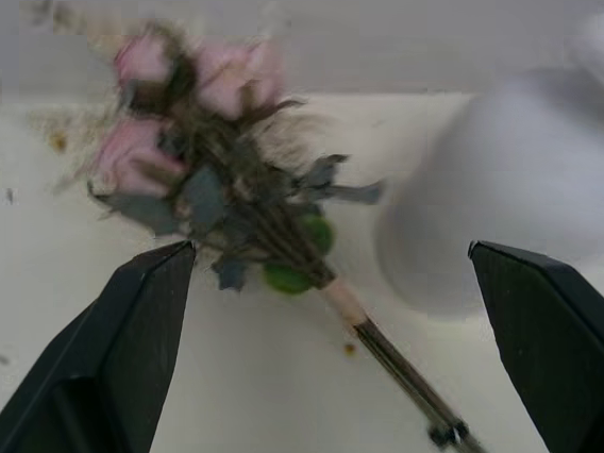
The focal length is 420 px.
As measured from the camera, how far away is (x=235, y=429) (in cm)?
18.8

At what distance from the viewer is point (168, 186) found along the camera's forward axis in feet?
0.639

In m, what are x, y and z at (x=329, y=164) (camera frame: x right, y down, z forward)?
(0.016, -0.038, 0.256)

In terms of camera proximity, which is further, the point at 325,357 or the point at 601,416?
the point at 325,357

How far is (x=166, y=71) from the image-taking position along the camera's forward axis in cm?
20.2

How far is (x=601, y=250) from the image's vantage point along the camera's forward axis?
16.2 centimetres

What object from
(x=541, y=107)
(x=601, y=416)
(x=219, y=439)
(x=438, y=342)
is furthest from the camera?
(x=438, y=342)

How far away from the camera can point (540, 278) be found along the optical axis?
77 millimetres

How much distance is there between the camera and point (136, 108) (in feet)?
0.678

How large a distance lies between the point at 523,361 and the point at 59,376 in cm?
8.2

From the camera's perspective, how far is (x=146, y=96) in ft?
0.670

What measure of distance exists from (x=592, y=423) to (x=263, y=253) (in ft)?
0.521

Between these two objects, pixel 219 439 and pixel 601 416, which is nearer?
pixel 601 416

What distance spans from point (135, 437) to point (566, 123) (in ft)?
0.518

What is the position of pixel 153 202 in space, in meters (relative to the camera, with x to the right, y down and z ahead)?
(-0.071, -0.011, 0.199)

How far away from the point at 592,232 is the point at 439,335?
0.098 m

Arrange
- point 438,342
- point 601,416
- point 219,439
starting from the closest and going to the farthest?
point 601,416, point 219,439, point 438,342

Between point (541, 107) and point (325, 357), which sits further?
point (325, 357)

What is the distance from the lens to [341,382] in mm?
205

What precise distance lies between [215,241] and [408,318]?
11.1cm

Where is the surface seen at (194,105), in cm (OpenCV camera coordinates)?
(-5.0, -5.7, 19.4)

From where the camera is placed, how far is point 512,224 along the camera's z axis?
0.163 metres

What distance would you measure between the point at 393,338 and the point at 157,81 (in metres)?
0.177
